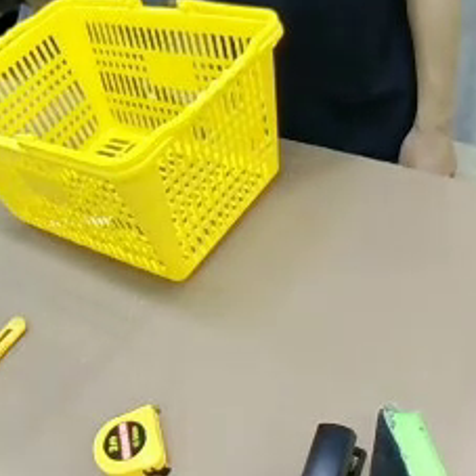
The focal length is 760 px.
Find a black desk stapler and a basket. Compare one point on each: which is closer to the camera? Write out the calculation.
Black desk stapler: pixel (334, 462), depth ≈ 51.0 cm
Basket: pixel (114, 116), depth ≈ 99.5 cm
Compare the depths: 51.0 < 99.5
Closer: black desk stapler
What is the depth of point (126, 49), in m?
0.902
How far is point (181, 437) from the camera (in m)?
0.626
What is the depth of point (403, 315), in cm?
64.6
